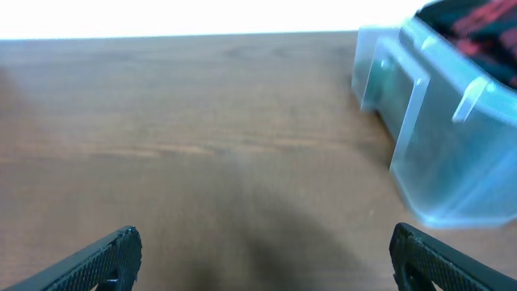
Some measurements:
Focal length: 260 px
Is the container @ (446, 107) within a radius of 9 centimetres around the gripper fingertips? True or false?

False

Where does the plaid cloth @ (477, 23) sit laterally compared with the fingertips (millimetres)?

207 millimetres right, approximately.

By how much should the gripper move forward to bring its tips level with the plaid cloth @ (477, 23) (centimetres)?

The plaid cloth @ (477, 23): 20.3 centimetres.

